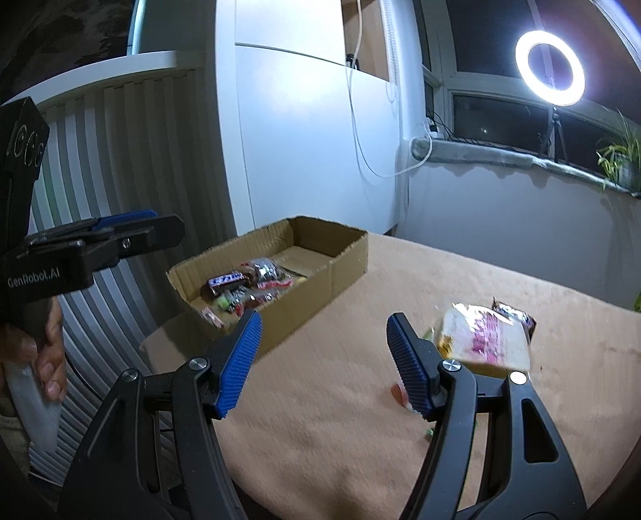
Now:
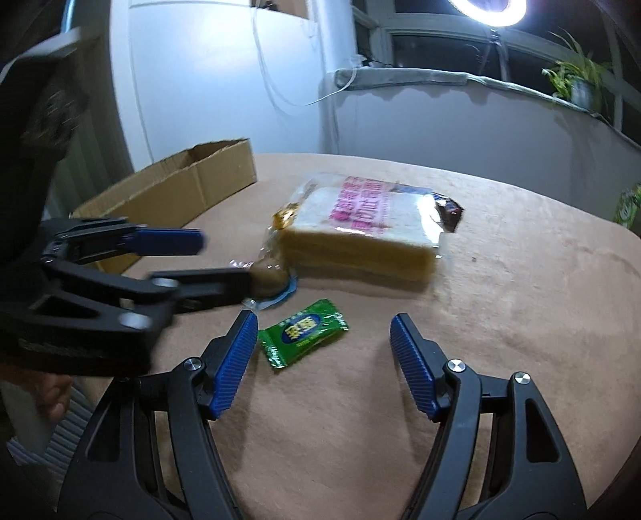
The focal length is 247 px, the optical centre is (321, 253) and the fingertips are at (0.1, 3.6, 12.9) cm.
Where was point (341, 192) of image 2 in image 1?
[474, 325]
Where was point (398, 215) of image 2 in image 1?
[509, 345]
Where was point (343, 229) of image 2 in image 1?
[480, 359]
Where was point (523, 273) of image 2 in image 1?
[568, 376]
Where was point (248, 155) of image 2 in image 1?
[366, 249]
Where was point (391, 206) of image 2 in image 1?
[505, 337]
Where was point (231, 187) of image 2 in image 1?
[350, 279]
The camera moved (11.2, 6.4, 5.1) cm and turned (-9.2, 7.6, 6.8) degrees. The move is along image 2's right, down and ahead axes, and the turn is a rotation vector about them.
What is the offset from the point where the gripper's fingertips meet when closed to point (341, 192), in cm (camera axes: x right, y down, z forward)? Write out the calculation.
Match in image 1: (474, 325)
Lens distortion: too large to triangulate
Depth by eye ≈ 17.6 cm
Right of the camera = (x − centre x) × depth / focal length = (341 − 321) × 17.6 / 247 = 1.4 cm
Down from the camera = (y − centre y) × depth / focal length = (192 − 253) × 17.6 / 247 = -4.3 cm
Offset = (right, down, depth) − fingertips = (1.4, -4.3, 17.6) − (0.1, 3.6, 12.9) = (1.3, -7.9, 4.7) cm
Between the fingers? no
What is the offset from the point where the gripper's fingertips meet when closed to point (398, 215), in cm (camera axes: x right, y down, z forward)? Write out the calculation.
Match in image 1: (509, 345)
Lens distortion: too large to triangulate
Depth by eye ≈ 15.7 cm
Right of the camera = (x − centre x) × depth / focal length = (398 − 321) × 15.7 / 247 = 4.9 cm
Down from the camera = (y − centre y) × depth / focal length = (215 − 253) × 15.7 / 247 = -2.4 cm
Offset = (right, down, depth) − fingertips = (4.9, -2.4, 15.7) − (0.1, 3.6, 12.9) = (4.8, -6.0, 2.8) cm
Between the fingers? no
